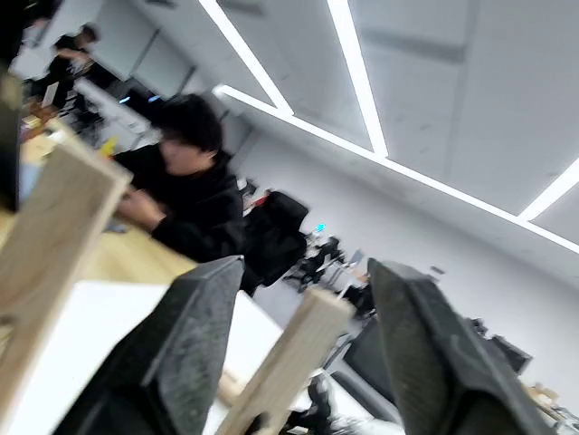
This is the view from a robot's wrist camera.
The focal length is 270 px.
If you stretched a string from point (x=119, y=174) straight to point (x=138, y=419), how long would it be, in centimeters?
13.2 cm
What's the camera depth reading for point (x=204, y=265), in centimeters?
8.1 cm
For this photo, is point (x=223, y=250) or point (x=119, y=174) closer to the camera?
Point (x=119, y=174)
